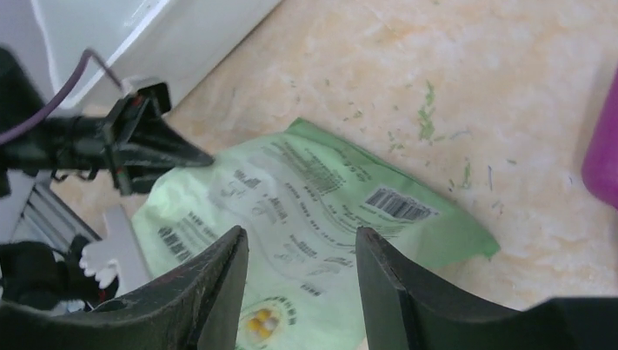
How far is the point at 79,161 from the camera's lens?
0.369 metres

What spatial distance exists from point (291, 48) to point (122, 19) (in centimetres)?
37.7

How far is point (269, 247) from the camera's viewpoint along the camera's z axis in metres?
0.300

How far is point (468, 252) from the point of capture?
33.0 centimetres

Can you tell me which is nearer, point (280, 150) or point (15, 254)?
point (280, 150)

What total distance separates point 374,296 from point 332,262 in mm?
172

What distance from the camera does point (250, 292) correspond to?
26.8 cm

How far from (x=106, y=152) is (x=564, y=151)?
1.382 ft

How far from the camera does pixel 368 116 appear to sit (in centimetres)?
44.2

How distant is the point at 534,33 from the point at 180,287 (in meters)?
0.419

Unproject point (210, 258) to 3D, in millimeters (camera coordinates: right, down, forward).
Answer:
(-28, 24, 108)

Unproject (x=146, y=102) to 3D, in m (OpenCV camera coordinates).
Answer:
(-0.170, -0.076, 0.396)

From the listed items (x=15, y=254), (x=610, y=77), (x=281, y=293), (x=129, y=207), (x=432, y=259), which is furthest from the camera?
(x=129, y=207)

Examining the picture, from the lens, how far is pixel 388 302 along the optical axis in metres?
0.093

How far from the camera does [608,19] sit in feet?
1.129

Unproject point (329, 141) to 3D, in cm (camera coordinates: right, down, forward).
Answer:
(2.5, -4.0, 44.5)

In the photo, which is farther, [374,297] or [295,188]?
[295,188]

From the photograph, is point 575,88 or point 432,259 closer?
point 432,259

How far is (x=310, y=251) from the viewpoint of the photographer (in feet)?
0.966

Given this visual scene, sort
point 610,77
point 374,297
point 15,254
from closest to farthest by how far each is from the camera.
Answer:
1. point 374,297
2. point 610,77
3. point 15,254

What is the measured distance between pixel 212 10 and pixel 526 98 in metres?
0.377

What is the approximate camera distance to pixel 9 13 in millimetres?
647

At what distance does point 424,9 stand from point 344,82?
12.3cm
